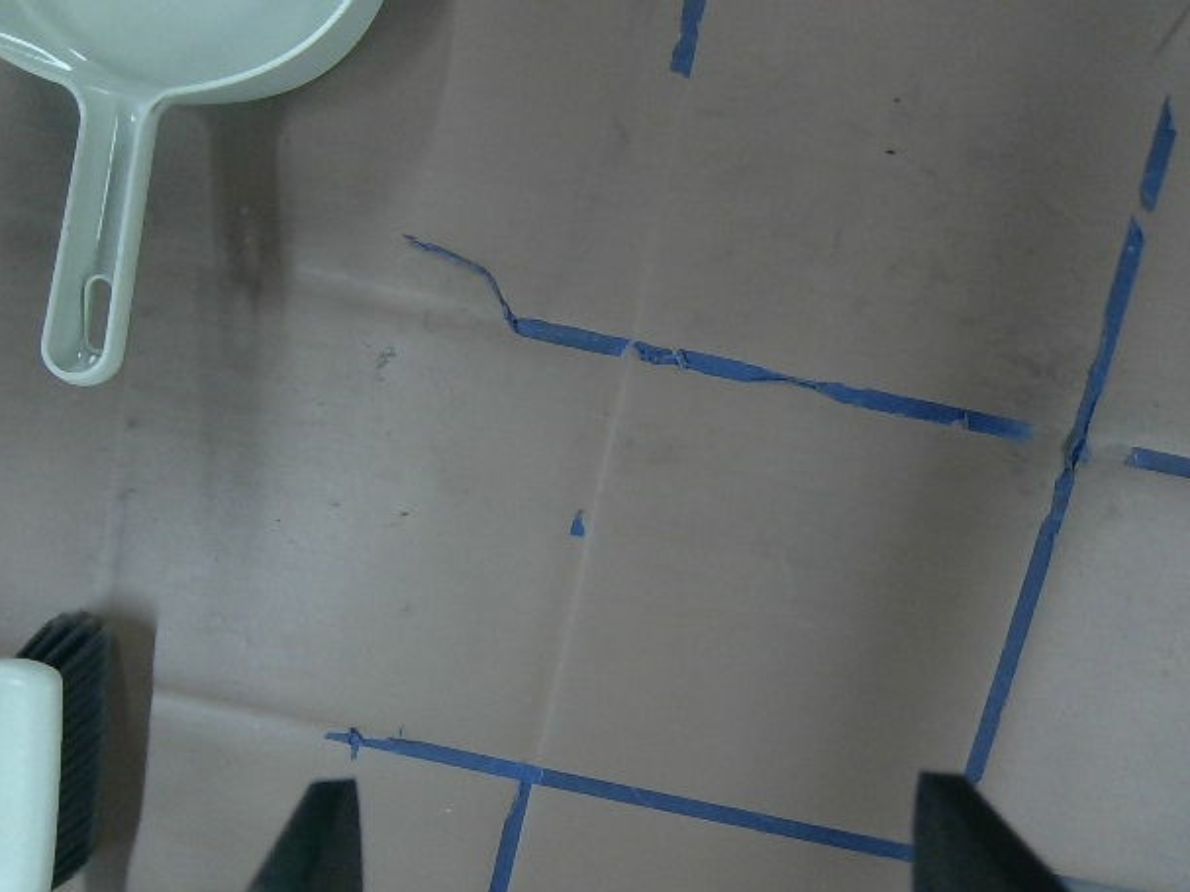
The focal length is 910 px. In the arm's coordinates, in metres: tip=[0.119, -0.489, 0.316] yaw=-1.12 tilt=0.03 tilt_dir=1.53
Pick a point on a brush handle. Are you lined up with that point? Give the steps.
Brush handle: pixel (20, 785)
Where the gripper would land: (609, 521)
Offset right in the picture ≈ -0.299 m
Offset up in the picture ≈ -0.123 m
Picture right, in the arm's axes = (cos(yaw), sin(yaw)) = (cos(-1.12), sin(-1.12)) = (0.436, -0.900)
Picture up, in the arm's axes = (-sin(yaw), cos(yaw)) = (0.900, 0.436)
Move = offset right × picture right + offset up × picture up = -0.299 × (0.436, -0.900) + (-0.123) × (0.900, 0.436) = (-0.241, 0.215) m
New position = tip + move = (0.119, -0.489) + (-0.241, 0.215) = (-0.122, -0.274) m
Length of the move = √((-0.241)² + 0.215²) = 0.323 m
Lined up (within 0.02 m)? 0.323 ≥ 0.02, so no
